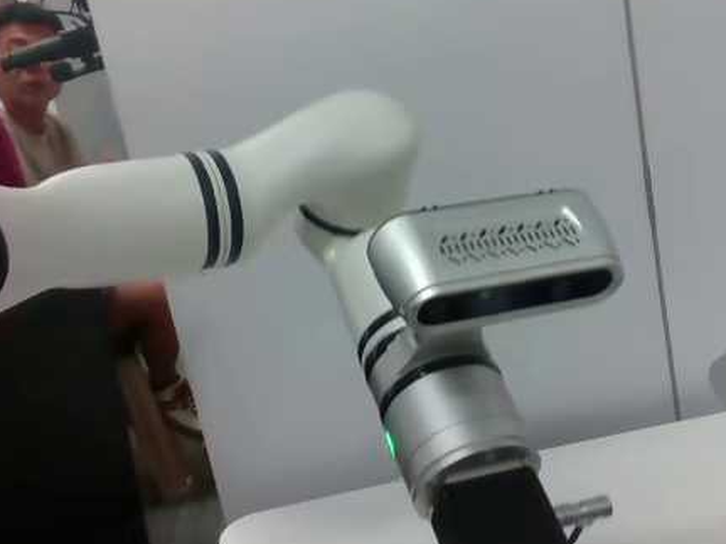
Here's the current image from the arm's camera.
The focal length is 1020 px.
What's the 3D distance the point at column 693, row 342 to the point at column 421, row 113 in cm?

29.5

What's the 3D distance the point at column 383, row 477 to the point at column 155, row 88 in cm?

36.4

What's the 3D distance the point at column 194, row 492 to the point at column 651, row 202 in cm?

199.7

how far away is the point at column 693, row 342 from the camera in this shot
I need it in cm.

83.8

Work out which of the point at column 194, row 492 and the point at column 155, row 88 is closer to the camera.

point at column 155, row 88

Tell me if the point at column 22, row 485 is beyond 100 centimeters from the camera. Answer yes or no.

no

